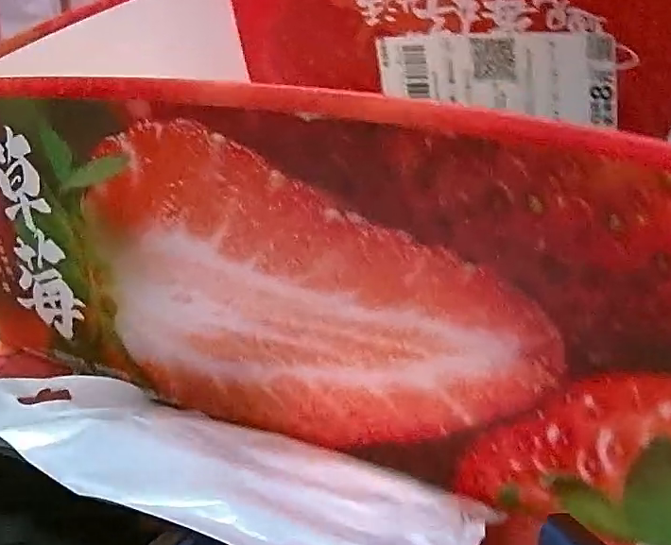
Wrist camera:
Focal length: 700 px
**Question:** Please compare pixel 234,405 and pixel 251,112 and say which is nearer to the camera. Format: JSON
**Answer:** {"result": "pixel 251,112"}

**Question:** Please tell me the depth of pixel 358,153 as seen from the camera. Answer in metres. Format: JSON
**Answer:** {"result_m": 0.164}

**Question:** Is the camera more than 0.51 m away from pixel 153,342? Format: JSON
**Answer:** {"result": false}

